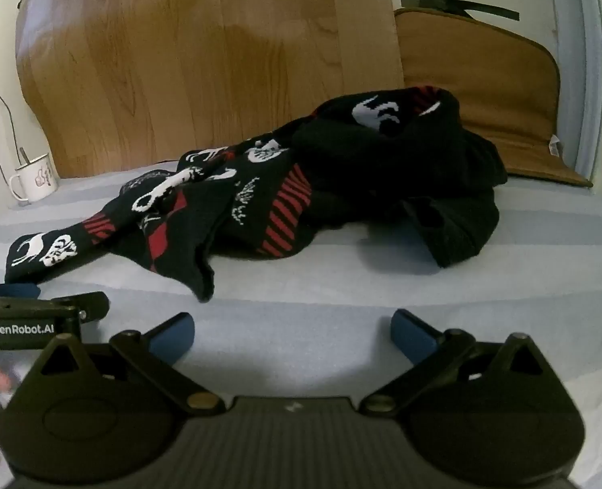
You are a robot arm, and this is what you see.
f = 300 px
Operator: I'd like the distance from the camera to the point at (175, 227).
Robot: 19.9 centimeters.
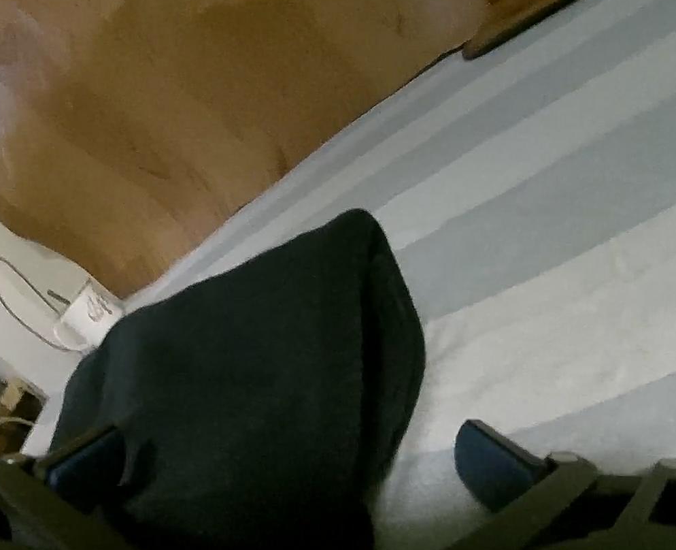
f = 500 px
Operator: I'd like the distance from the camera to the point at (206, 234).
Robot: 71.3 centimeters.
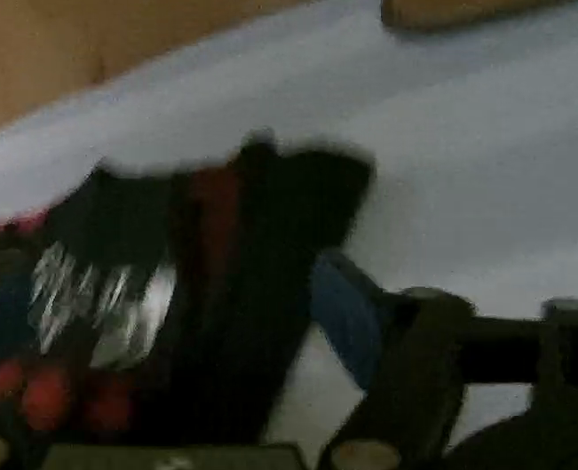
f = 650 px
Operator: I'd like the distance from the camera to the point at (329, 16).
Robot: 44.7 centimeters.
